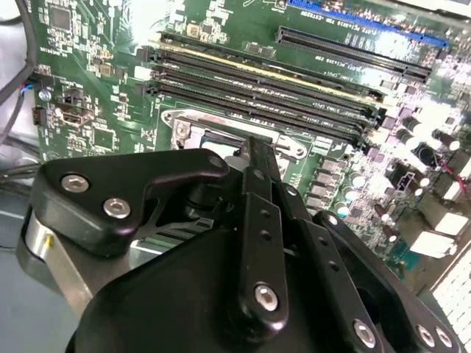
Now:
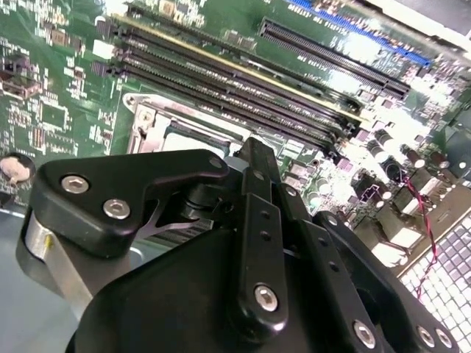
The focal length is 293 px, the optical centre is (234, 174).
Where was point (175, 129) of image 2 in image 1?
[209, 138]
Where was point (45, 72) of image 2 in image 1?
[95, 101]
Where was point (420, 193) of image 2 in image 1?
[460, 175]
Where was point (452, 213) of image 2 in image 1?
out of view
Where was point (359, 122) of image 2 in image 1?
[384, 110]
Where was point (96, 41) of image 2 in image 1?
[136, 67]
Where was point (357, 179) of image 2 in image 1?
[391, 169]
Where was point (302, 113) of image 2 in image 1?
[327, 110]
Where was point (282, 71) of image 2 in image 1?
[303, 72]
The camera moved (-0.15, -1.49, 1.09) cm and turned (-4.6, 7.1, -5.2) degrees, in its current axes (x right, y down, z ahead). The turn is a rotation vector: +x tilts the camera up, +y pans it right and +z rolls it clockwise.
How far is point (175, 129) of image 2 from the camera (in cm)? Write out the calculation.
Same point in image 1: (209, 138)
Lens distortion: small
Corrected for the turn = (209, 138) rotated by (4.6, -7.1, 5.2) degrees = (176, 109)
Shift in y = 109 - 129 = -20 px
Pixels from centre = 109 - 174 = -65 px
Depth = (focal length * move down - pixels from centre * move ahead) / shift = (293 * (-1.49) - (-65) * 1.09) / (-20) = (-436.57 - (-70.85)) / (-20) = -365.72 / (-20) = 18.3 cm
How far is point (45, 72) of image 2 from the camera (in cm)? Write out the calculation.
Same point in image 1: (95, 101)
Lens distortion: small
Corrected for the turn = (95, 101) rotated by (4.6, -7.1, 5.2) degrees = (52, 54)
Shift in y = 54 - 72 = -18 px
Pixels from centre = 54 - 174 = -120 px
Depth = (focal length * move down - pixels from centre * move ahead) / shift = (293 * (-1.49) - (-120) * 1.09) / (-18) = (-436.57 - (-130.8)) / (-18) = -305.77 / (-18) = 17.0 cm
